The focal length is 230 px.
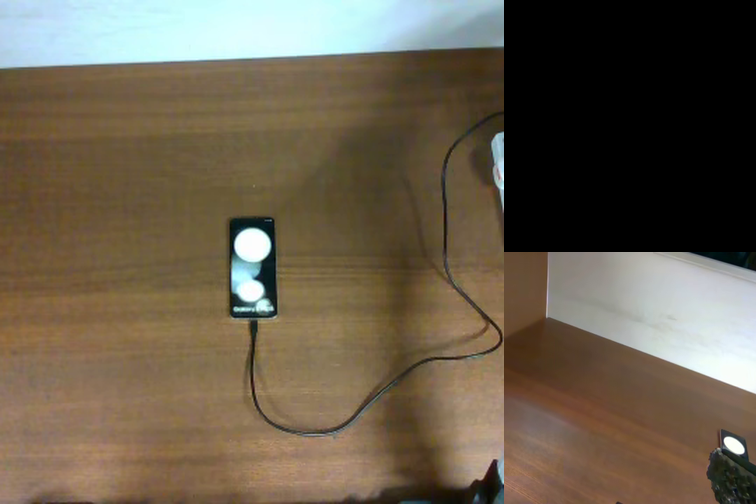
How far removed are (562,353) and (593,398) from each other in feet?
0.783

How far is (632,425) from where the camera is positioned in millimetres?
592

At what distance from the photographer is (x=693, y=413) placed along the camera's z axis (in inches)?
28.17

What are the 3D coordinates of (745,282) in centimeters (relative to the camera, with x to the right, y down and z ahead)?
(36.6, -30.4, 75.6)

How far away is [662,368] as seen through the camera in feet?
2.934

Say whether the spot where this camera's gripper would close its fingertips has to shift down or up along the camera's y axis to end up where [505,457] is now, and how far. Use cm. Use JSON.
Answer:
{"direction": "down", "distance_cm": 12.1}

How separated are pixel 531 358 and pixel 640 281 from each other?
1.538 ft

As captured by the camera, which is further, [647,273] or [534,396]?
[647,273]

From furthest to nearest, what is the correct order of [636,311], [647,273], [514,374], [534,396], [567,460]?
[636,311] > [647,273] > [514,374] > [534,396] > [567,460]

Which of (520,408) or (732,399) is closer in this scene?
(520,408)

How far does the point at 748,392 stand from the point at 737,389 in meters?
0.045

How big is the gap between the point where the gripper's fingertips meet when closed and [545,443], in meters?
0.427

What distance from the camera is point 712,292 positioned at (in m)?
0.792

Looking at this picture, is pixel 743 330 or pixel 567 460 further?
pixel 743 330

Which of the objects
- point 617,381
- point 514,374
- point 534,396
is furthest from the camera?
point 617,381

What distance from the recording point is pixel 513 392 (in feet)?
1.842

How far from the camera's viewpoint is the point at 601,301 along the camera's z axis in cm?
89.2

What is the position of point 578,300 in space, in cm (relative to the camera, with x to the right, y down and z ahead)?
(-21.1, -31.5, 91.1)

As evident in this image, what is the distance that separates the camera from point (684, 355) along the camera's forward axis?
924mm

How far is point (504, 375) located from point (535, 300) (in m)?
0.392

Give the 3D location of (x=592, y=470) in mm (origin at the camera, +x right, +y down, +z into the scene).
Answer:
(-78, 189, 456)

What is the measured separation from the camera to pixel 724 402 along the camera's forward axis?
821 mm

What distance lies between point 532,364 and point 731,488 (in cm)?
68.1

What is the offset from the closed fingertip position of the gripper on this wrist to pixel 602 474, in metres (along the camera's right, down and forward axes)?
(-0.047, 0.162, 0.363)

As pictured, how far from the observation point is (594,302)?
901 millimetres

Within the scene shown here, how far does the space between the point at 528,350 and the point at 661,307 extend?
499mm

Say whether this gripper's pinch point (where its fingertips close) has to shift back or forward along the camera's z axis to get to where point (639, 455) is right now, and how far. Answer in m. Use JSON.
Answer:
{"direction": "forward", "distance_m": 0.428}
